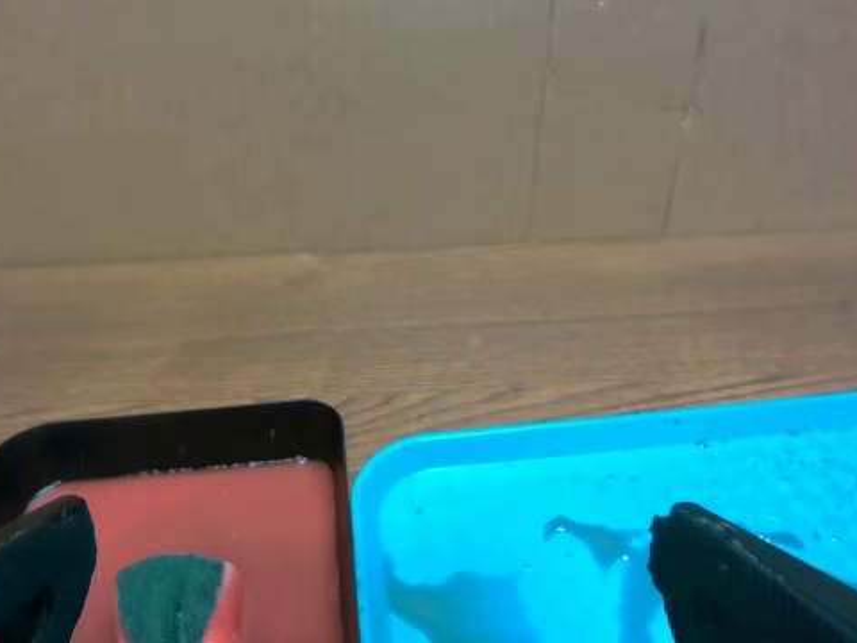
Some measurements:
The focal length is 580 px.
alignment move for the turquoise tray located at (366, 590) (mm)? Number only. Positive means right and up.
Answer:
[-4, -156]
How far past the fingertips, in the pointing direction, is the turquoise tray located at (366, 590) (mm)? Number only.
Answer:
115
